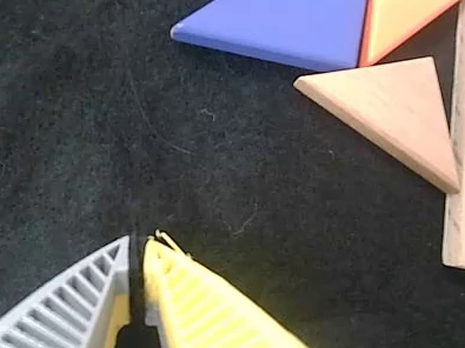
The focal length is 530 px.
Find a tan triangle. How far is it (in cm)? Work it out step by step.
Pixel: (391, 102)
Opposite edges: (372, 141), (431, 57)
Apparent span = sqrt((431 - 372)**2 + (141 - 57)**2) = 103 px
True span ~ 2.6 cm
Depth = focal length * true span / apparent span = 530 * 2.6 / 103 = 13.4 cm
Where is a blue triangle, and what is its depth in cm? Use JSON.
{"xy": [297, 14], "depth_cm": 13.6}
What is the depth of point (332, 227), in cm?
13.8
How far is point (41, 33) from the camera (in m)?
0.14
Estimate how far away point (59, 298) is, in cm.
10.7
